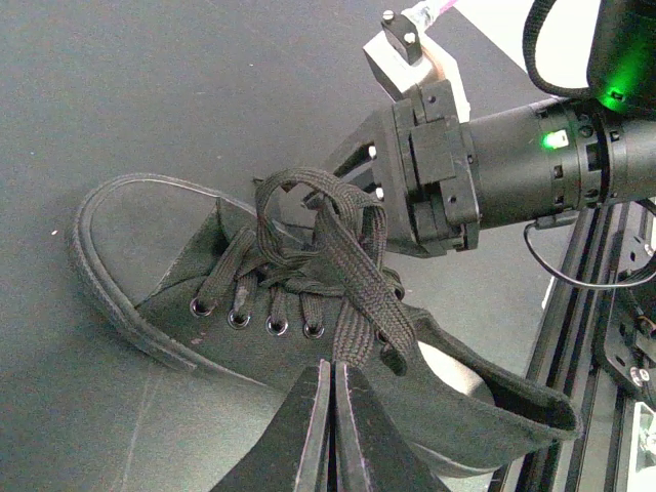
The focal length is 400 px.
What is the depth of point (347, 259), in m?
0.133
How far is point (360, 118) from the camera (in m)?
0.342
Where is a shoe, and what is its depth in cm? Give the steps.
Position in the image: (210, 286)
Edges: (82, 203), (564, 395)
Apparent size = √((564 − 82)² + (395 − 203)²) = 519 px
Real size ≈ 23.5 cm
Depth = focal length × real size / apparent size = 400 × 23.5 / 519 = 18.1 cm
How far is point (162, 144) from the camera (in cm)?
24.6
